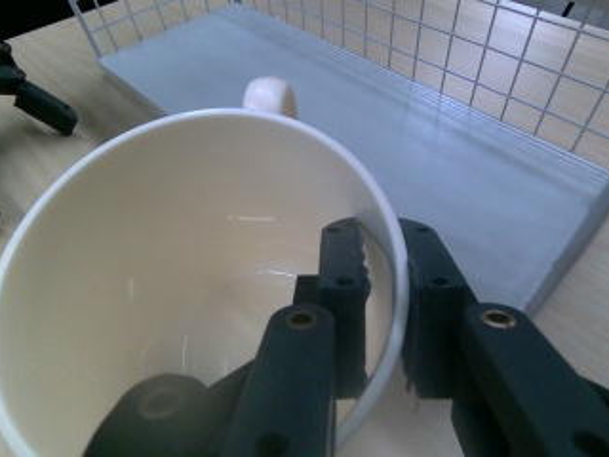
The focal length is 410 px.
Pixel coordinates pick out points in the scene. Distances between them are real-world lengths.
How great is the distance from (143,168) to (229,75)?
9.26 inches

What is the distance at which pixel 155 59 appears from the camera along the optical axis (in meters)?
0.374

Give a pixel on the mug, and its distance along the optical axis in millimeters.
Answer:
(172, 286), 178 millimeters

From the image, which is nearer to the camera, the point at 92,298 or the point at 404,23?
the point at 92,298

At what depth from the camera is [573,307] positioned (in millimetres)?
198

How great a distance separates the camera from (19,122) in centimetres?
35.3

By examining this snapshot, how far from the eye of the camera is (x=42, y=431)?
0.088m

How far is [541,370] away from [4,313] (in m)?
0.109

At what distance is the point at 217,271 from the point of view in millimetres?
189

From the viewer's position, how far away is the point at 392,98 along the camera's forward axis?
0.305m

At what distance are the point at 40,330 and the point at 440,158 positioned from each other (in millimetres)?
225

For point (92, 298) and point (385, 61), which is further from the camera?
point (385, 61)

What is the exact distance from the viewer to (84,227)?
128mm

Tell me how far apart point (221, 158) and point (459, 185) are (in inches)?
6.01

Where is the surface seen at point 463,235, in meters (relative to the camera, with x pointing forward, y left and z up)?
(0.217, -0.086, -0.004)

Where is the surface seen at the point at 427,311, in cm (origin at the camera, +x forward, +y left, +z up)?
(7.6, -2.3, -1.6)

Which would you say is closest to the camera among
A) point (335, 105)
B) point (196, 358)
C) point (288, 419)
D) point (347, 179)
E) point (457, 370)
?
point (288, 419)

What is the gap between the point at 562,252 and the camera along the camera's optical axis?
20.4cm
